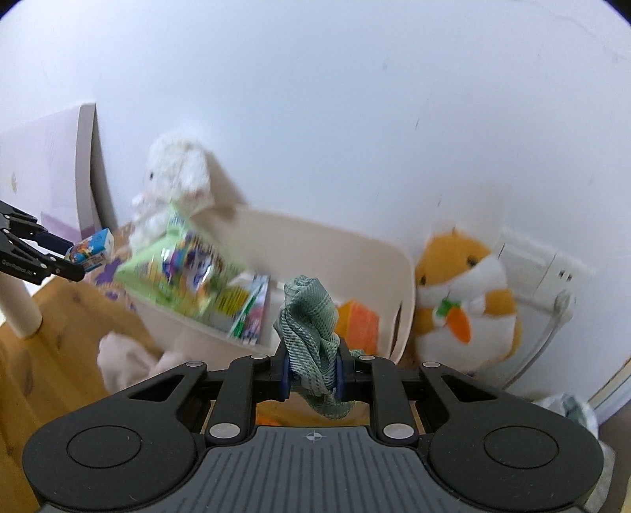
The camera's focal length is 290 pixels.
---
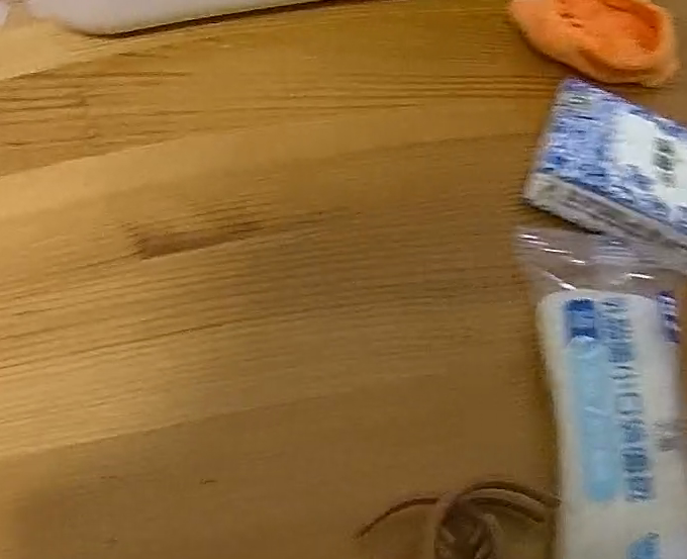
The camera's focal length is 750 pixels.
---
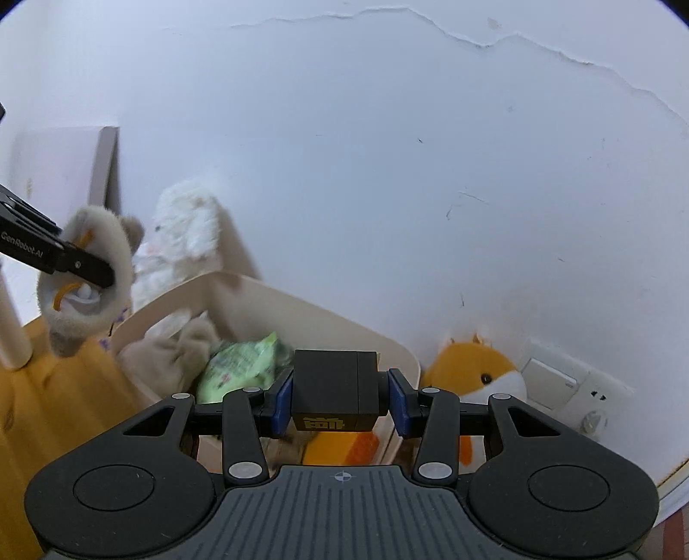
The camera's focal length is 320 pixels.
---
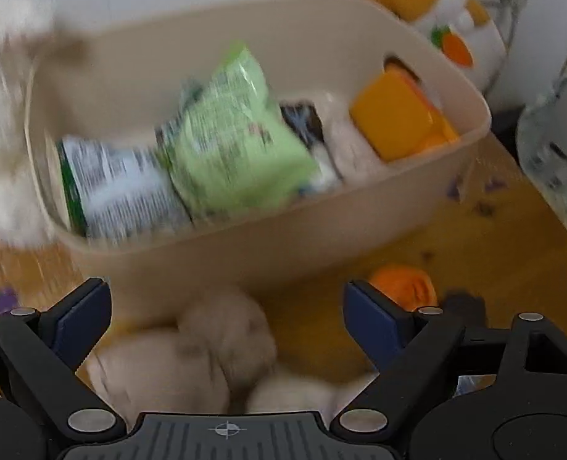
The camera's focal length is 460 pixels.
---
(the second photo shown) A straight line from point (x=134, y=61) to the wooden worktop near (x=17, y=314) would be 4.1 in long.
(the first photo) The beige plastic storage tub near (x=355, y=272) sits 15.2 in from the camera.
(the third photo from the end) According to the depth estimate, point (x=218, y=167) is 9.0 in from the camera.
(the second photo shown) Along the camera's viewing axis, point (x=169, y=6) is 9.7 in out.
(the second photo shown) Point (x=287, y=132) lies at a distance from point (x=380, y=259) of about 2.2 in.
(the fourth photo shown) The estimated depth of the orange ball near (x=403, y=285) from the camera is 12.4 in.
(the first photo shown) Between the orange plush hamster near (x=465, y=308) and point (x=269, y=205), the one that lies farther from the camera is point (x=269, y=205).
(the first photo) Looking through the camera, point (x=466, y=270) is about 11.6 in away.
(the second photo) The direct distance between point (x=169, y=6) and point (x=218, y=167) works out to 2.7 in.
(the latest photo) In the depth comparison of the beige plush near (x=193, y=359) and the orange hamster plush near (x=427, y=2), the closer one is the beige plush.
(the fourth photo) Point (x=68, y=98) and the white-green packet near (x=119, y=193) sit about 4.2 in from each other.
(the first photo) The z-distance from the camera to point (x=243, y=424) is 2.3 in.
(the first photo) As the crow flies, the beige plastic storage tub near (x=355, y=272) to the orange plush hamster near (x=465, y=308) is 6.1 in.
